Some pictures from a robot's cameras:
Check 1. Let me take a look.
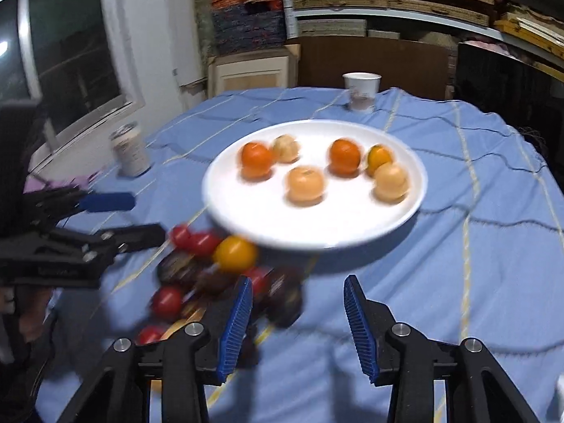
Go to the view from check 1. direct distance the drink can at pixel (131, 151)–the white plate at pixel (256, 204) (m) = 0.276
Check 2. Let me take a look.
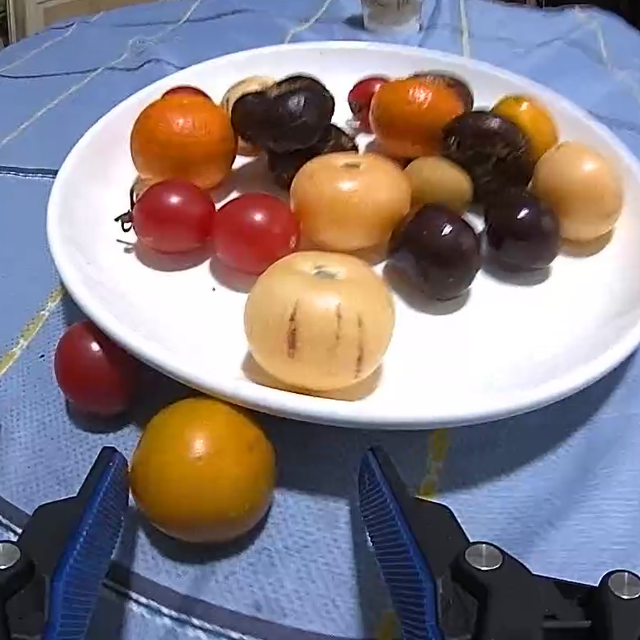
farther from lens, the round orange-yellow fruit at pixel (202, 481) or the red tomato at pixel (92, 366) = red tomato
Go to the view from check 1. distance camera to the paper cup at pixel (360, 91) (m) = 0.467
